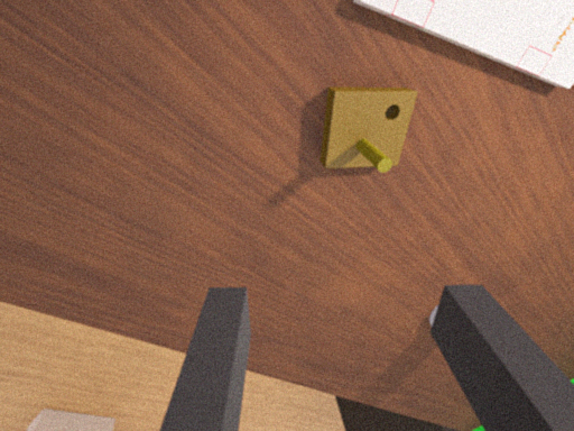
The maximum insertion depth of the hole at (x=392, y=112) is 9 millimeters.
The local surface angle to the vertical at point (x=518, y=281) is 90 deg.
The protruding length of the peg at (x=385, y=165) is 39 millimeters.
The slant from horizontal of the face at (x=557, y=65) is 0 deg.
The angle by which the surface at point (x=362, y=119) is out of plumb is 90 deg.
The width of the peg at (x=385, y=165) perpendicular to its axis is 10 millimeters.
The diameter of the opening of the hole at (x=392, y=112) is 12 millimeters.
